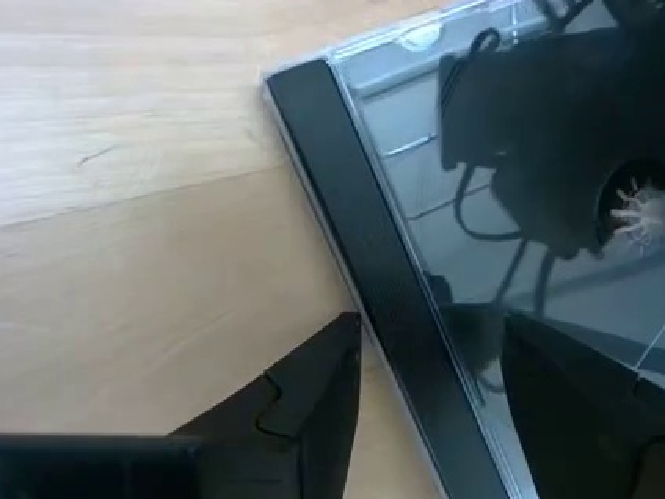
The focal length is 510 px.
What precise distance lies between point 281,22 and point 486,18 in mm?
48

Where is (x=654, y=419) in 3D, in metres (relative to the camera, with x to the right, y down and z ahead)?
(0.039, 0.020, 0.058)

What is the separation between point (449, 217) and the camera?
11.7 cm

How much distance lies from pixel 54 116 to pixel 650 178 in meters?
0.141

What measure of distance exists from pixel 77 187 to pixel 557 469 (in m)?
0.099

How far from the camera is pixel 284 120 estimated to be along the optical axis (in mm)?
107

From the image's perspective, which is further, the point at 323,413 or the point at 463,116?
the point at 463,116

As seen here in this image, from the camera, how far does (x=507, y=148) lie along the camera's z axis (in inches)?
4.69

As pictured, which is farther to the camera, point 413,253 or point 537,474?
point 413,253

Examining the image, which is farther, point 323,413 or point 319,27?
point 319,27

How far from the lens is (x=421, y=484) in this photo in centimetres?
12.1

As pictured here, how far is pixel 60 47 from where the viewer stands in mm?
100

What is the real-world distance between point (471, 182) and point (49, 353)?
96mm

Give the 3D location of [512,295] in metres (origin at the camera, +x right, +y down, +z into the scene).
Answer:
(0.044, 0.011, 0.121)

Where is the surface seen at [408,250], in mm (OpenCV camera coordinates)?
(18, 0, 115)

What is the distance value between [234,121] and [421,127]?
41mm

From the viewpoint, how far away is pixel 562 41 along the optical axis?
0.121 meters

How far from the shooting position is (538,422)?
82 mm

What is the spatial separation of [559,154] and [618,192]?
21 mm

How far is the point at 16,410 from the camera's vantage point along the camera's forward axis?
3.99 inches

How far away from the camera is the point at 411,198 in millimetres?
115
